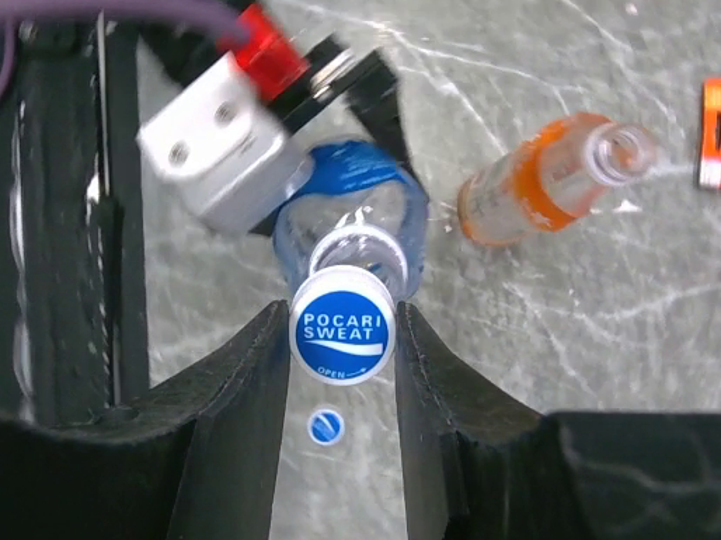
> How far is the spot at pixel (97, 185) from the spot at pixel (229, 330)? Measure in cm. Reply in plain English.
From the spot at pixel (97, 185) to the spot at pixel (229, 330) it is 16.2 cm.
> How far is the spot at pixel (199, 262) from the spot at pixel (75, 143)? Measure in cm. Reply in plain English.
From the spot at pixel (199, 262) to the spot at pixel (75, 143) it is 14.2 cm.
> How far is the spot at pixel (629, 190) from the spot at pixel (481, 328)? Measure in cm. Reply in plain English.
From the spot at pixel (629, 190) to the spot at pixel (481, 328) it is 18.0 cm.
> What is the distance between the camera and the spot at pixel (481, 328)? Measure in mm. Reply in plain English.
The spot at pixel (481, 328) appears at a camera distance of 475 mm.
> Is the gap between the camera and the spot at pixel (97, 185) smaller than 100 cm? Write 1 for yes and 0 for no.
1
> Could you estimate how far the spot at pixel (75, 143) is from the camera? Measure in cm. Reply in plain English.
The spot at pixel (75, 143) has a depth from the camera of 44.9 cm.
